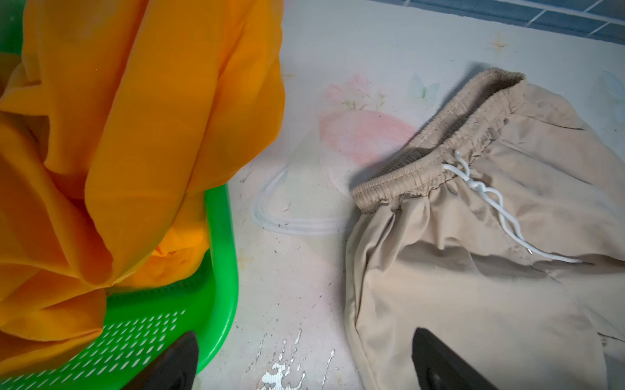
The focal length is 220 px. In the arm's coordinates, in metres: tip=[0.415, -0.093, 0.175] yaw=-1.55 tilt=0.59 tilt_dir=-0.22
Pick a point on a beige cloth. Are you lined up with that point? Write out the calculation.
Beige cloth: pixel (521, 312)
Spot straight below the gripper: (279, 273)
Gap right in the picture ~ 0.327 m
Gap up in the picture ~ -0.055 m
Picture right, in the arm's axes = (cos(yaw), sin(yaw)) = (cos(-1.55), sin(-1.55)) = (0.021, -1.000)
Picture up, in the arm's axes = (-sin(yaw), cos(yaw)) = (1.000, 0.021)
Move = gap right * picture right + gap up * picture up = 0.327 * (0.021, -1.000) + (-0.055) * (1.000, 0.021) = (-0.048, -0.328) m
Goal = tip + move = (0.415, -0.093) + (-0.048, -0.328) = (0.367, -0.421) m
Distance to move = sqrt((-0.048)**2 + (-0.328)**2) = 0.331 m
Lined up (within 0.02 m)? 0.331 >= 0.02, so no
